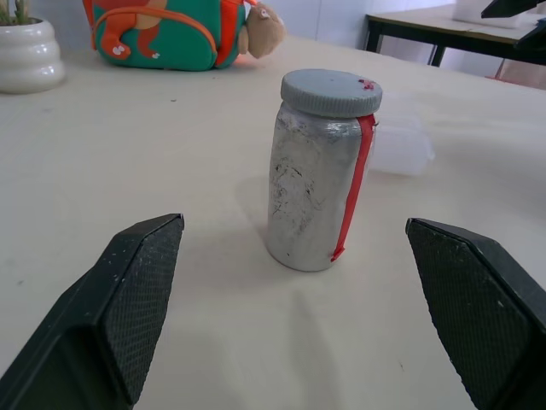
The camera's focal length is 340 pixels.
If the grey lid near (325, 93) marks the destination, how far should the jar near (322, 140) travel left/right, up/down and forward/back as the camera sees it?
A: 0.0 inches to the right, then 0.8 inches down, then 0.2 inches back
B: 0.0 inches to the right, then 0.8 inches up, then 0.2 inches back

B

Would the gripper, opening to 3 inches, be wide enough for the jar?
A: No
B: Yes

B

